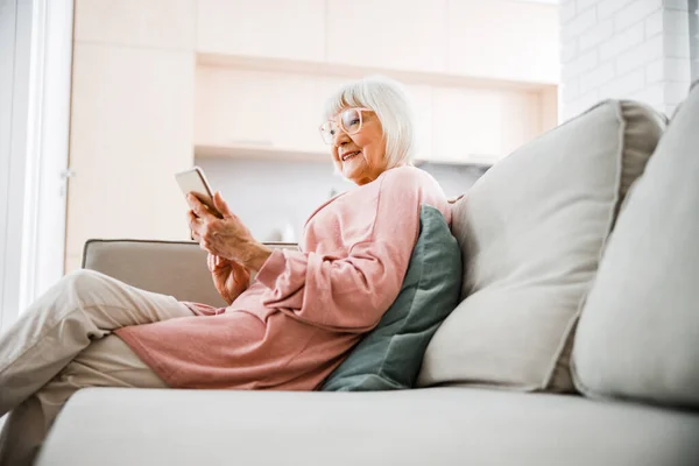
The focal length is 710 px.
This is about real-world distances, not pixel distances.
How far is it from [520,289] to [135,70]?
10.8 ft

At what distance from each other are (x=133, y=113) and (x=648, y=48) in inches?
101

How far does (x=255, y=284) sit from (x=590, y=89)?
222cm

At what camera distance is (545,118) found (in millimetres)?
4547

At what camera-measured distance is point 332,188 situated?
15.0ft

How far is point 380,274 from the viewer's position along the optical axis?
1.23 meters

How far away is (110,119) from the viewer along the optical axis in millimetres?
3795

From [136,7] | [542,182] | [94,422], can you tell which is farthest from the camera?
[136,7]

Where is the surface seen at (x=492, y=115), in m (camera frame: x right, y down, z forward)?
(0.91, -0.75, 4.52)

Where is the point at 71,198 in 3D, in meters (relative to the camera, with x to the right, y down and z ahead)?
(-1.47, -0.18, 3.72)

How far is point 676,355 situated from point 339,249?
2.70 ft

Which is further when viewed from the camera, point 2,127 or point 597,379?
point 2,127

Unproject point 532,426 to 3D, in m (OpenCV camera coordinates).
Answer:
(0.17, 0.18, 0.66)

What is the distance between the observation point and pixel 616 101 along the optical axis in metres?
1.02

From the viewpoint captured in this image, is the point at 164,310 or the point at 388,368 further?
the point at 164,310

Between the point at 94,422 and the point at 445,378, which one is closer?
the point at 94,422

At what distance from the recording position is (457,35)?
4.38 m

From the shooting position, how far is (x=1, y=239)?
2.49 metres

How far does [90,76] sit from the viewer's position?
3777 mm

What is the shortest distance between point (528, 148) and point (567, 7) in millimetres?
2432

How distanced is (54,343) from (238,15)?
3206 mm

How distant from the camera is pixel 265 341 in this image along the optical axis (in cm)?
123

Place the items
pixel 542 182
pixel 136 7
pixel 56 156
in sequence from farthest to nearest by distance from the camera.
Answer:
pixel 136 7
pixel 56 156
pixel 542 182
